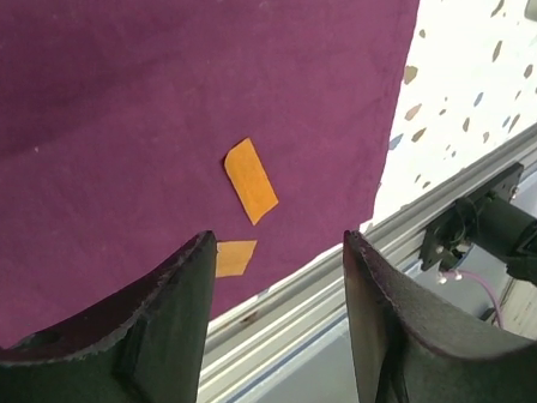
### The orange strip at [243, 166], left of the hand or right of it?
That's left.

### Report the depth value at the orange strip at [243, 166]. (Unit: centimetres)
Roughly 25.0 cm from the viewpoint.

